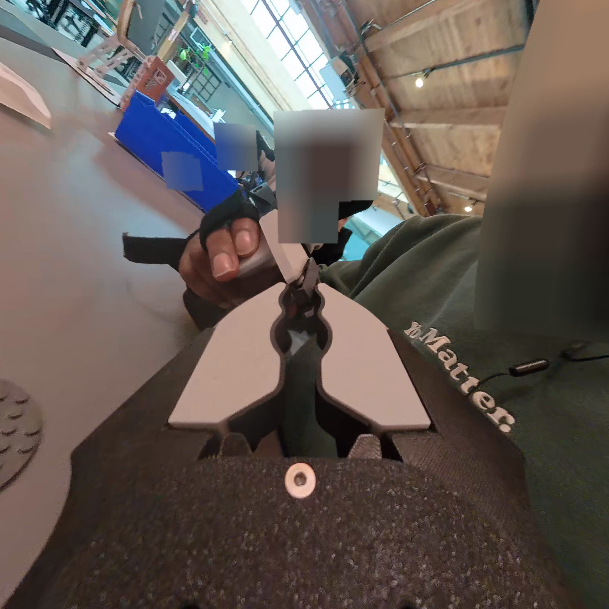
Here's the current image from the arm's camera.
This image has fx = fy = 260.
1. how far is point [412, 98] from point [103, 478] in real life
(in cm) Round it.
536 centimeters.
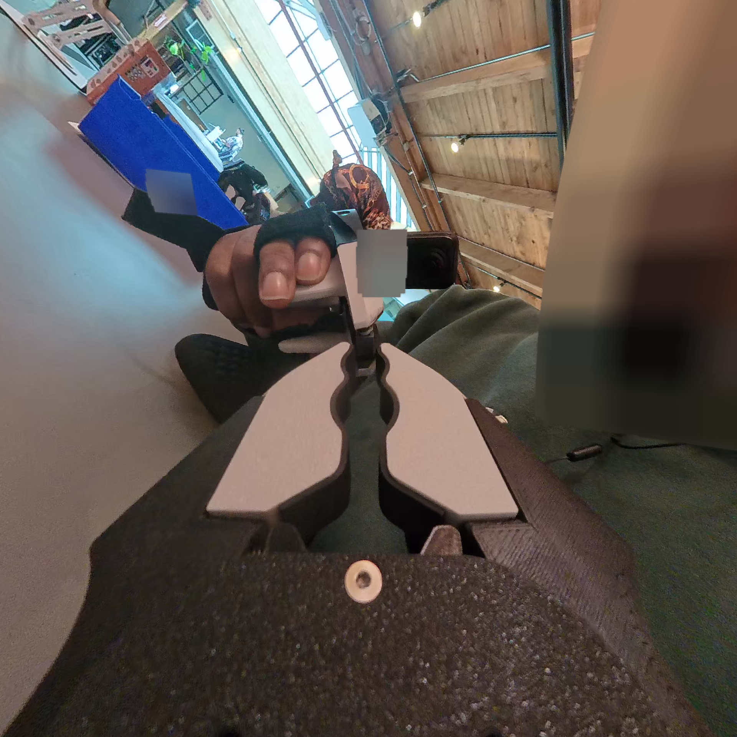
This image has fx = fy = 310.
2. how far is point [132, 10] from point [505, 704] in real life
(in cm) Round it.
123 centimeters.
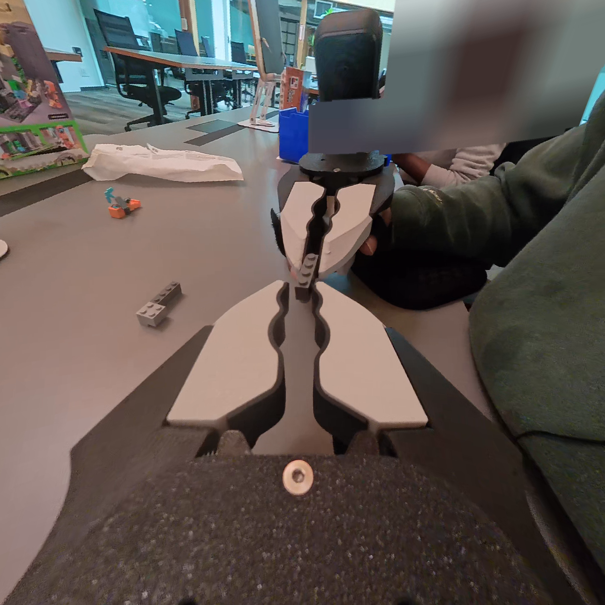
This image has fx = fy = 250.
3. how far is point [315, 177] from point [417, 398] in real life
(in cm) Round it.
19 centimeters.
